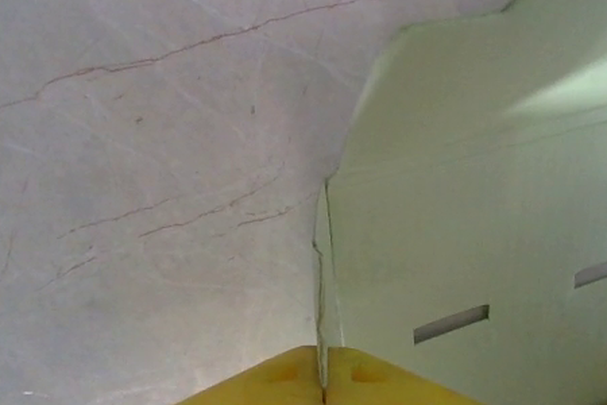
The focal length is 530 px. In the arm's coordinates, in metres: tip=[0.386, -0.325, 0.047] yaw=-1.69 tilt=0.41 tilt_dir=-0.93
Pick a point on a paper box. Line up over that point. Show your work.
Paper box: at (530, 230)
Where the gripper would land: (291, 323)
Offset right in the picture ≈ 0.057 m
Offset up in the picture ≈ 0.016 m
Picture right, in the arm's axes = (cos(yaw), sin(yaw)) = (cos(-1.69), sin(-1.69)) = (-0.119, -0.993)
Picture up, in the arm's axes = (-sin(yaw), cos(yaw)) = (0.993, -0.119)
Move = offset right · picture right + offset up · picture up = 0.057 · (-0.119, -0.993) + 0.016 · (0.993, -0.119) = (0.009, -0.059) m
Target = tip + move = (0.386, -0.325) + (0.009, -0.059) = (0.395, -0.384) m
Length of the move = √(0.009² + (-0.059)²) = 0.060 m
Lined up before the move (within 0.02 m)? 0.060 ≥ 0.02, so no
